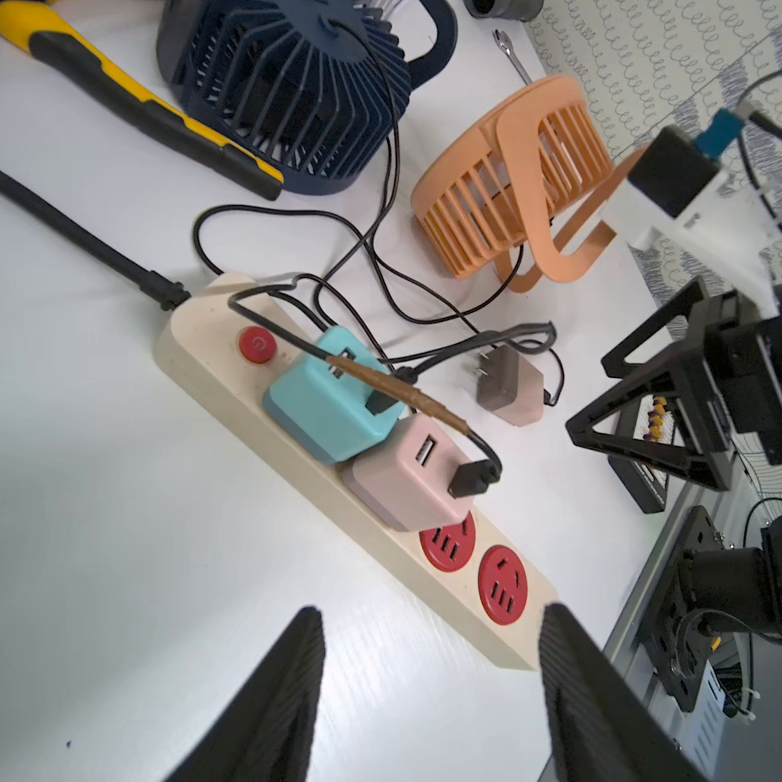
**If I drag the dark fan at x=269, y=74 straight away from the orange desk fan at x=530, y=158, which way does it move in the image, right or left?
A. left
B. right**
A.

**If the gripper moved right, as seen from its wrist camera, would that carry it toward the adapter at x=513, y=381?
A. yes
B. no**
A.

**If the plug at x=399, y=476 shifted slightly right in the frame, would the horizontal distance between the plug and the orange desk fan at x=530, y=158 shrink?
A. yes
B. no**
A.

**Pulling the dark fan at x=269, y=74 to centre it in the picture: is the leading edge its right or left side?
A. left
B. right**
B.

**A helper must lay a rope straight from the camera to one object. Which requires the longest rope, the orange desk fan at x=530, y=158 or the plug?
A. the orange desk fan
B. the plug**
A.

